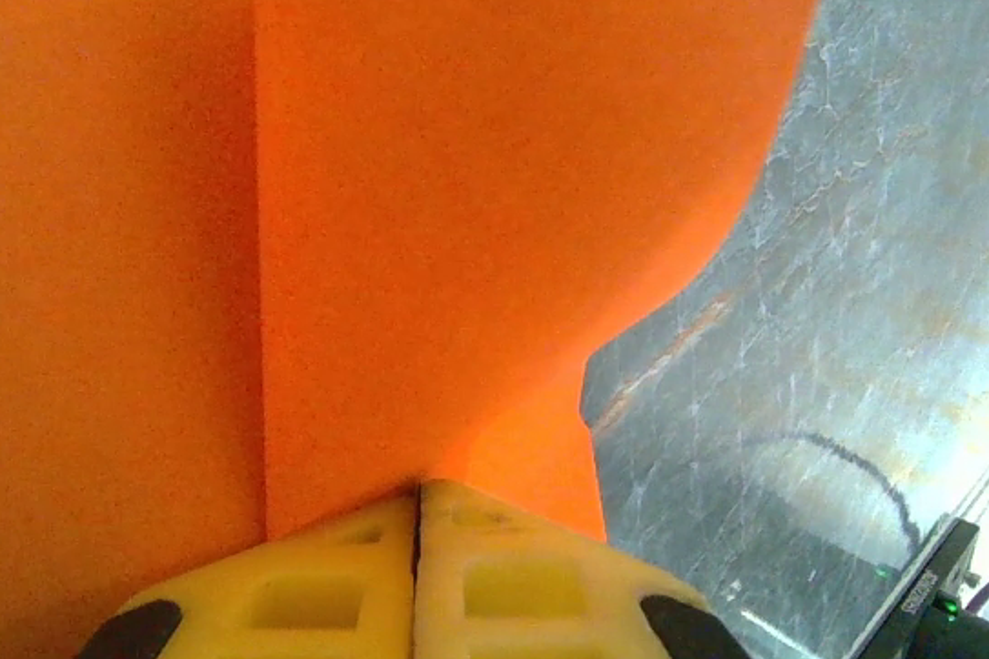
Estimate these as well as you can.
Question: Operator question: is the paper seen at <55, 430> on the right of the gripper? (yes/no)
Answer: no

